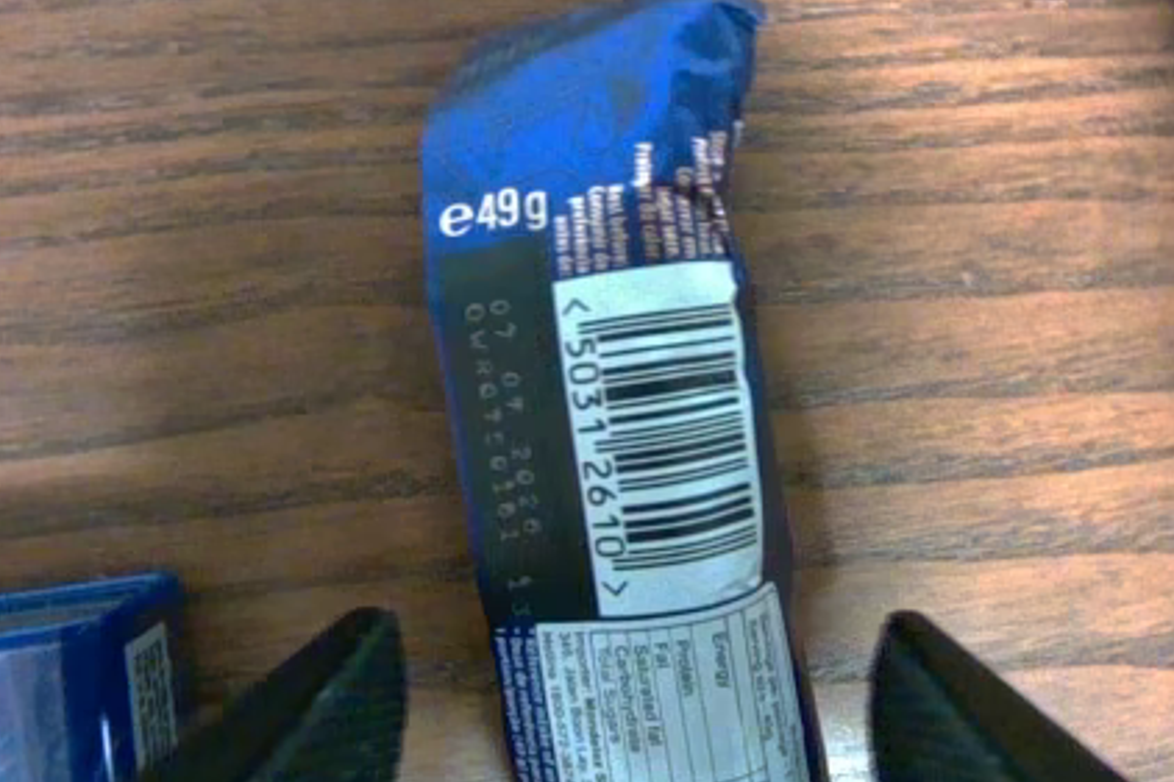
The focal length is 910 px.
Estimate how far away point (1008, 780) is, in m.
0.062
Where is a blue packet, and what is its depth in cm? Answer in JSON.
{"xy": [588, 299], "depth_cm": 8.0}
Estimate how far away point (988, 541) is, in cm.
11.1
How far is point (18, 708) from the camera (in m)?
0.079
